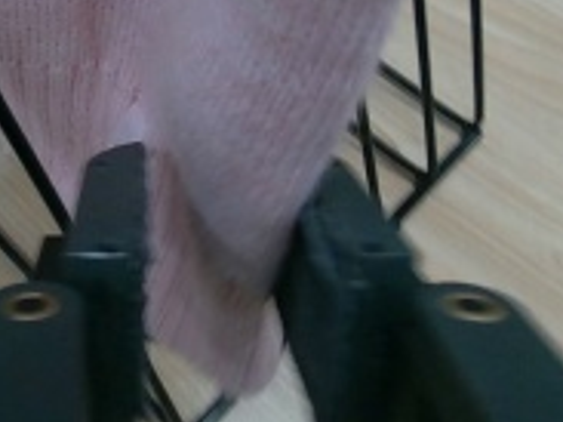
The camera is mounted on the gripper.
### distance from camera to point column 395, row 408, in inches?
Around 3.3 inches

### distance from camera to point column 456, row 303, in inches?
Around 3.1 inches

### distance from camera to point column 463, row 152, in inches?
Around 10.5 inches

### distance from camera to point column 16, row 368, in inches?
Around 2.3 inches

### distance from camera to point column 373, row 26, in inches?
Around 2.9 inches

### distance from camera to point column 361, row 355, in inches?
Around 3.2 inches

